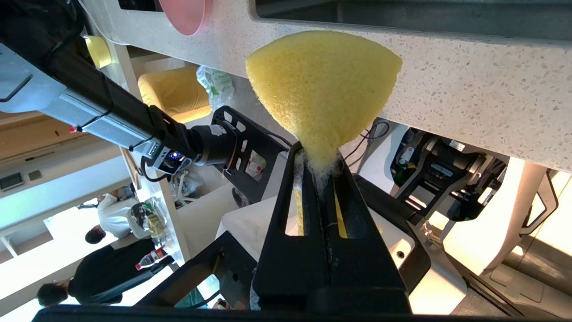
1. Depth reading at pixel (389, 33), in millimetres? Tell me briefly.
Roughly 310mm.
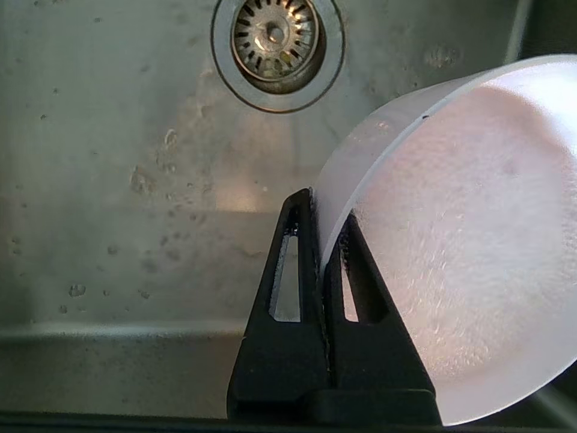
2. Depth reading at pixel (38, 187), in millimetres? Tell me briefly.
Roughly 300mm.
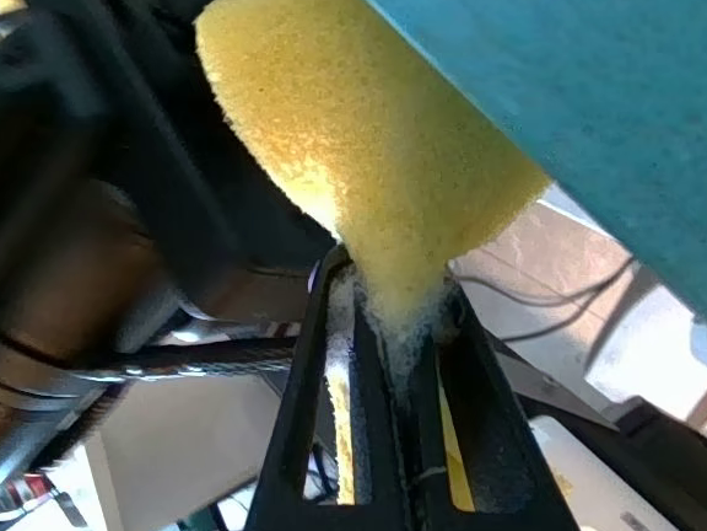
3. Depth reading at pixel (19, 348), in millimetres? Tell me briefly.
Roughly 171mm.
